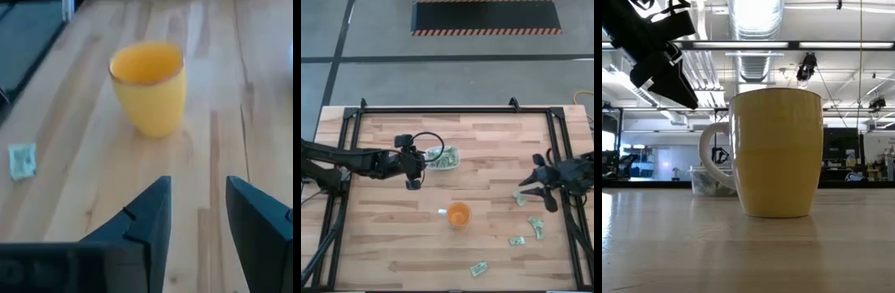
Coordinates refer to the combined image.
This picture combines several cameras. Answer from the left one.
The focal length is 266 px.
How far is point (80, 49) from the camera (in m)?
0.52
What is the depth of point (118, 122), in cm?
38.6
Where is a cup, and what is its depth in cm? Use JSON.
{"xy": [150, 85], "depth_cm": 28.2}
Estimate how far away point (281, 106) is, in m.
0.38
